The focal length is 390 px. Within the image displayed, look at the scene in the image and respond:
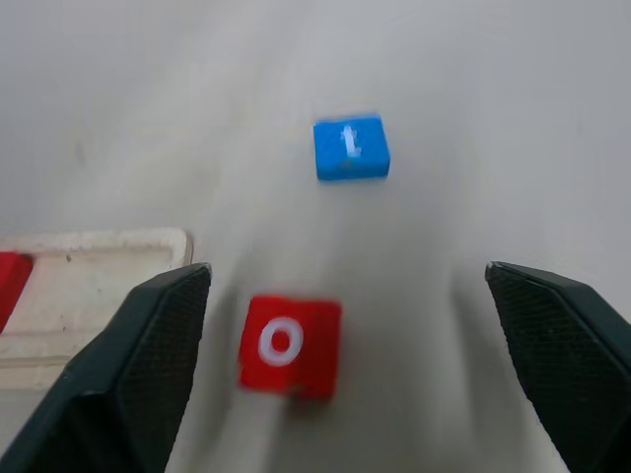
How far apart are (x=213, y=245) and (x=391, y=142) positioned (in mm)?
85

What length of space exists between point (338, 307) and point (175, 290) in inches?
2.09

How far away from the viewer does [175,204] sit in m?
0.158

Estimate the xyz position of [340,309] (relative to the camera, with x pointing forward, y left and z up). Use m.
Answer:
(0.116, -0.009, -0.022)

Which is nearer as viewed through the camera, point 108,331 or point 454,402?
point 108,331

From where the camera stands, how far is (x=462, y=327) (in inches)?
4.70

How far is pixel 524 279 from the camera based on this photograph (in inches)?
3.32

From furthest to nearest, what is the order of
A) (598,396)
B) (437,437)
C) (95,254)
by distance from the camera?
(95,254) → (437,437) → (598,396)

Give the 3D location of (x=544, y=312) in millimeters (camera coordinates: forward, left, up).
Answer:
(77, -47, -15)

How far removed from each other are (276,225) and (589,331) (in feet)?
0.339

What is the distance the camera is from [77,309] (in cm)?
12.9

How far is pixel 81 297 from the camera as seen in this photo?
0.434 ft

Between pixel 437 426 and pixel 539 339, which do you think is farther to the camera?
pixel 437 426

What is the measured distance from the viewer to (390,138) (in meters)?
0.165

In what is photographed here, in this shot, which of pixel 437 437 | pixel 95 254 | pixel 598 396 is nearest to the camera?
pixel 598 396

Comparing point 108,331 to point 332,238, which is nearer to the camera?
point 108,331

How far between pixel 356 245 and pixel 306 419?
0.195 feet

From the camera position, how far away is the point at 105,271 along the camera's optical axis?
0.137 meters

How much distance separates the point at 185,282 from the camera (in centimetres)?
8.3

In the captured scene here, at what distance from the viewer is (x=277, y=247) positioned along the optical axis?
0.141m

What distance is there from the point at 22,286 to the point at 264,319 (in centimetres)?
9.1

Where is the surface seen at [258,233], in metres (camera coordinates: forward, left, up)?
(0.145, 0.019, 0.001)

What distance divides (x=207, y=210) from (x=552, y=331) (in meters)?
0.122
